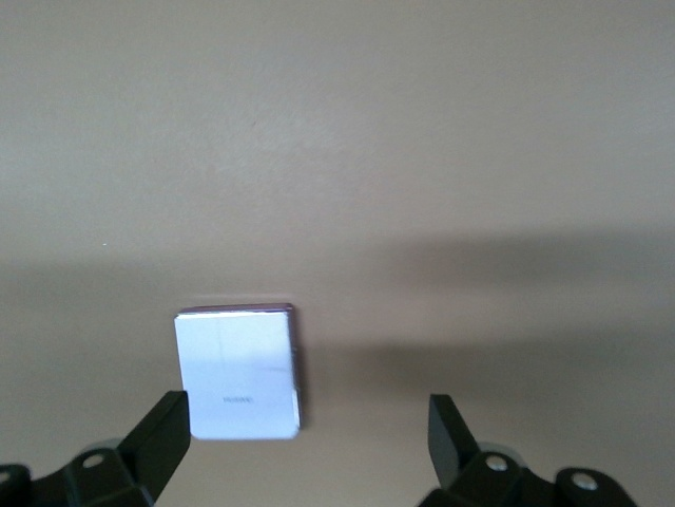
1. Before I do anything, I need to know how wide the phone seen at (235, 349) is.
8cm
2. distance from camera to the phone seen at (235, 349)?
26cm
